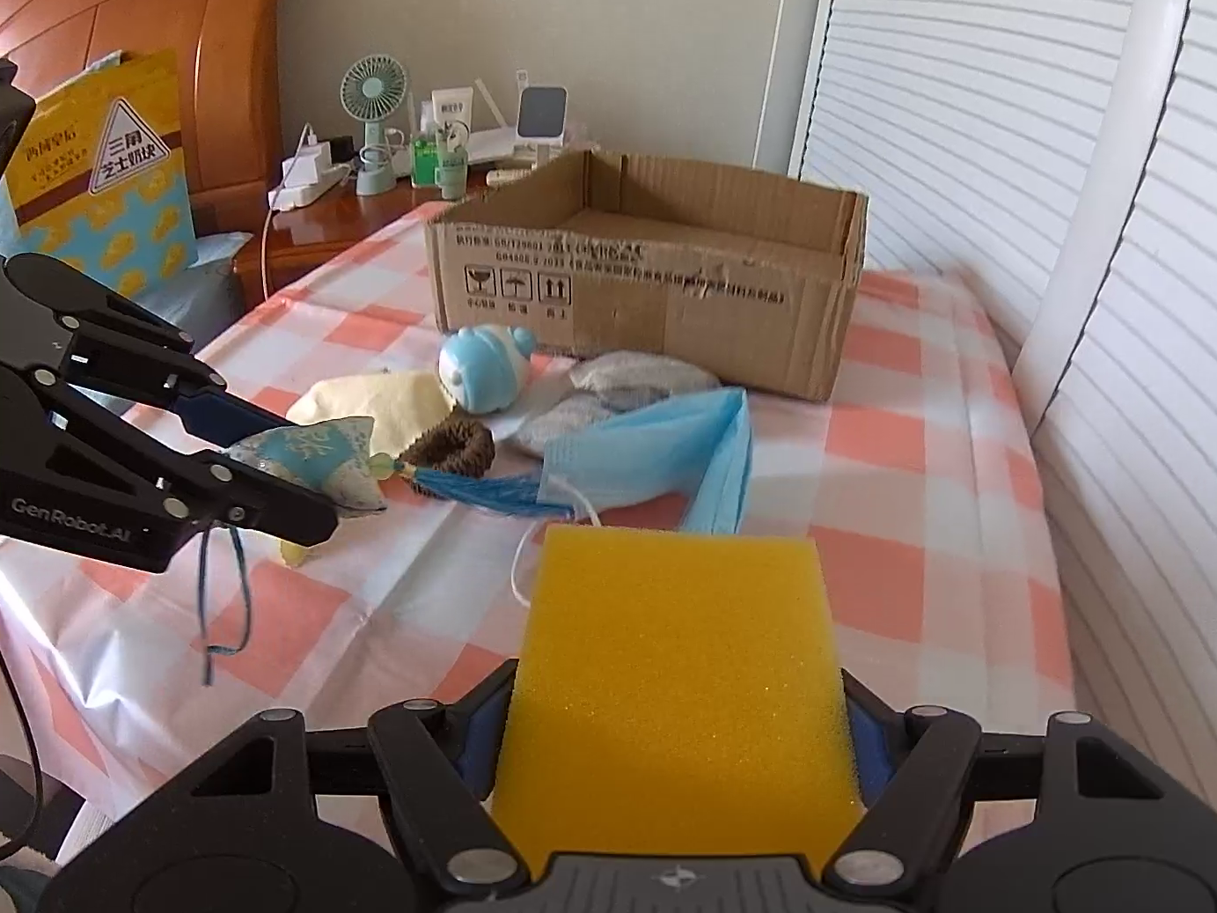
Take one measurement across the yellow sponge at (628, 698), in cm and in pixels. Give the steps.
Physical span ≈ 6.5 cm
Edge pixels: (511, 701), (842, 694)
Span in the image = √((842 − 511)² + (701 − 694)²) = 331 px
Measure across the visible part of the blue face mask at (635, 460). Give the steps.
Physical span ≈ 7.8 cm
Edge pixels: (544, 460), (751, 460)
Span in the image = 751 − 544 = 207 px
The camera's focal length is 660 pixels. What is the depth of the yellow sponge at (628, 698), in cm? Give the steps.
Depth = focal length × physical span ÷ span in the image = 660 × 6.5 ÷ 331 = 13.0 cm
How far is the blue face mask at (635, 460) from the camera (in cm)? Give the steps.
Depth = focal length × physical span ÷ span in the image = 660 × 7.8 ÷ 207 = 24.9 cm
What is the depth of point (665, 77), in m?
0.90
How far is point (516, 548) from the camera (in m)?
0.27
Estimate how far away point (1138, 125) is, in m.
0.28
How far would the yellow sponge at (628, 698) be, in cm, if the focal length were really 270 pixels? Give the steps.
Depth = focal length × physical span ÷ span in the image = 270 × 6.5 ÷ 331 = 5.3 cm
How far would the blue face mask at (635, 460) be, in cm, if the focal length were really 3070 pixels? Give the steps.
Depth = focal length × physical span ÷ span in the image = 3070 × 7.8 ÷ 207 = 115.7 cm
